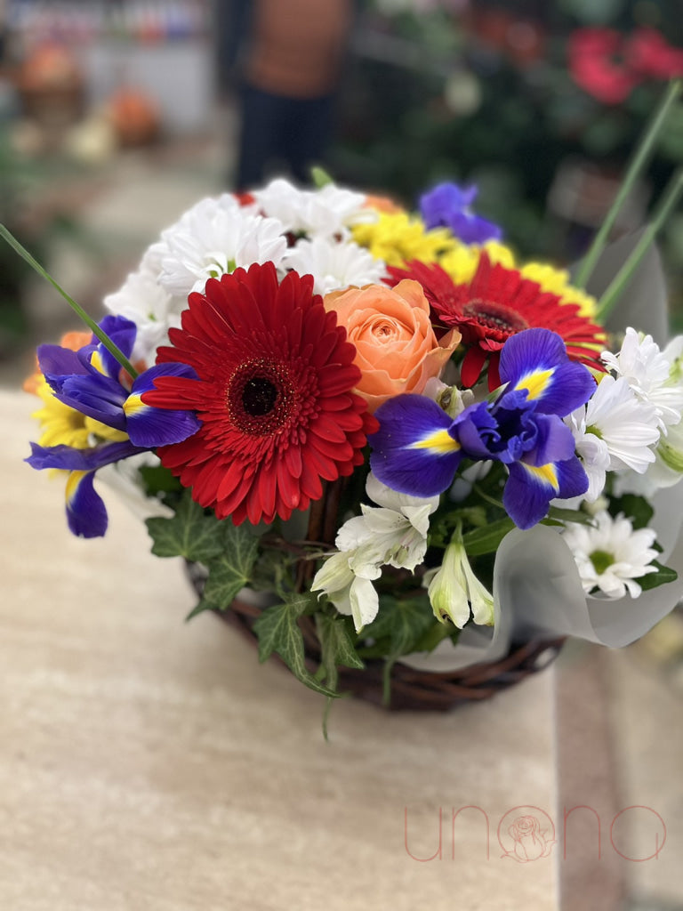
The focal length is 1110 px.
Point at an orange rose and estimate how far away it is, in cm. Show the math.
Position in the image: (391, 339)
Edge pixels: (362, 288), (421, 391)
Size in the image = √((421 - 362)² + (391 - 288)²) = 119 px
Real size ≈ 4.8 cm
Depth = focal length × real size / size in the image = 1110 × 4.8 / 119 = 44.8 cm
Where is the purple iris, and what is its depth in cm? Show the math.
Position in the image: (494, 431)
Edge pixels: (372, 467), (592, 392)
Size in the image = √((592 - 372)² + (467 - 392)²) = 232 px
Real size ≈ 9.1 cm
Depth = focal length × real size / size in the image = 1110 × 9.1 / 232 = 43.5 cm
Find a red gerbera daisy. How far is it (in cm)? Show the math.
Position in the image: (262, 395)
Edge pixels: (255, 264), (269, 521)
Size in the image = √((269 - 255)² + (521 - 264)²) = 257 px
Real size ≈ 10.4 cm
Depth = focal length × real size / size in the image = 1110 × 10.4 / 257 = 44.9 cm
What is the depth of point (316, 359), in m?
0.45
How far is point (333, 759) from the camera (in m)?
0.59
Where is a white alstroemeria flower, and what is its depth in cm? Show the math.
Position in the image: (374, 548)
Edge pixels: (334, 605), (411, 497)
Size in the image = √((411 - 334)² + (605 - 497)²) = 133 px
Real size ≈ 5.5 cm
Depth = focal length × real size / size in the image = 1110 × 5.5 / 133 = 45.9 cm
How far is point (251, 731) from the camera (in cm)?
59.8
